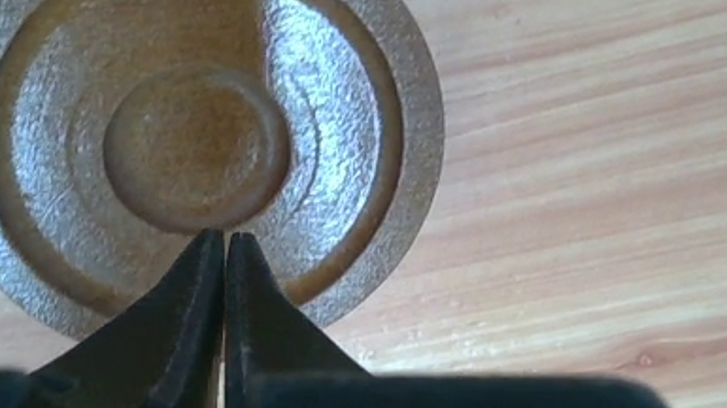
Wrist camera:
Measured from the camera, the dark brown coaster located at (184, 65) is 15 cm away.
